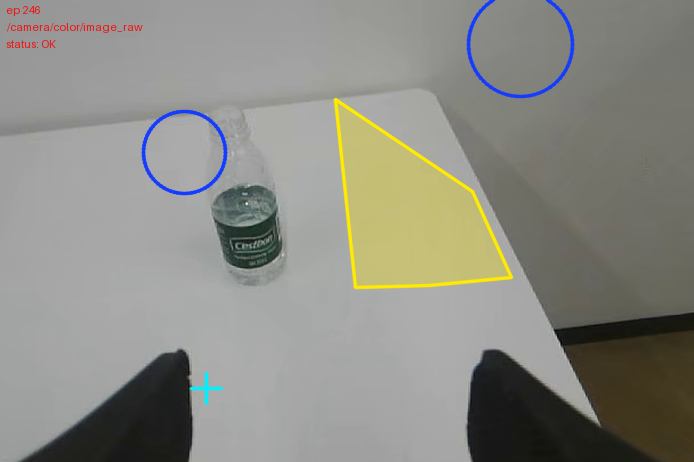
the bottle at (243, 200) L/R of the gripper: left
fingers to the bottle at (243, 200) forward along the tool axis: 344 mm
